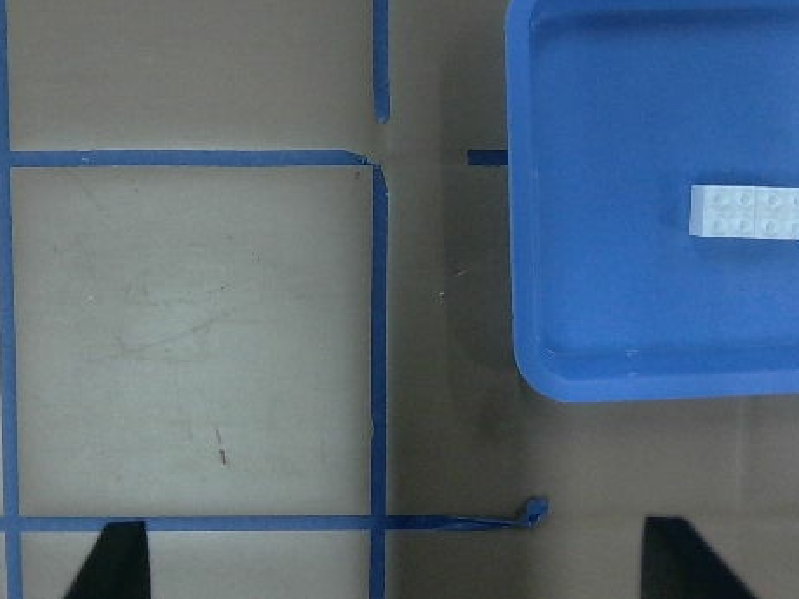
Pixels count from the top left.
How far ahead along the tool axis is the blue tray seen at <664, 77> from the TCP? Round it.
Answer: about 37 cm
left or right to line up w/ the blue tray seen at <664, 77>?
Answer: right
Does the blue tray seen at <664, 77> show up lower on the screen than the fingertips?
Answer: no
